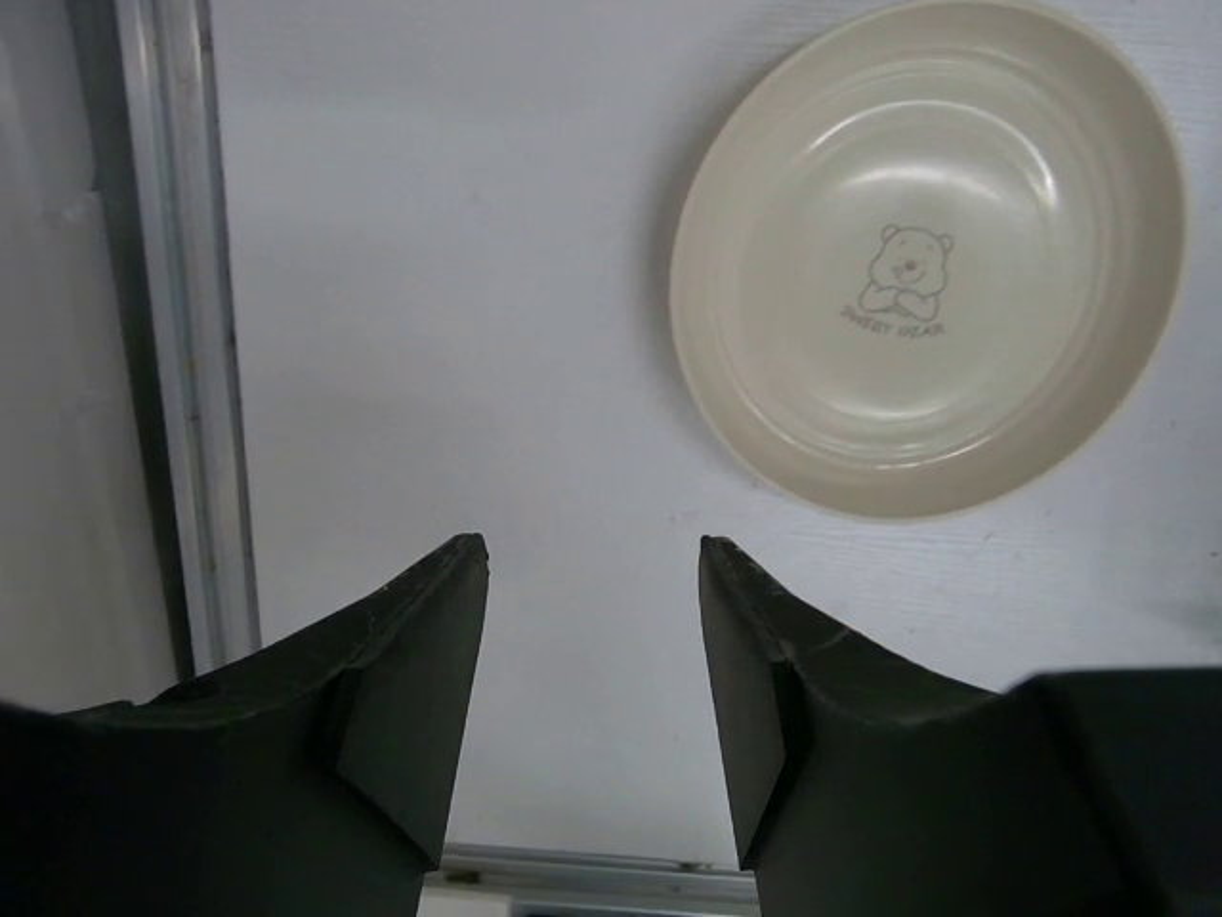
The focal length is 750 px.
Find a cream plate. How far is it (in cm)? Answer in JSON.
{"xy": [927, 268], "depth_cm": 29.7}
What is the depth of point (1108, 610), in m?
0.360
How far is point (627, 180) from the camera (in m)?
0.293
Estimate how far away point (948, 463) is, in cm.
31.9
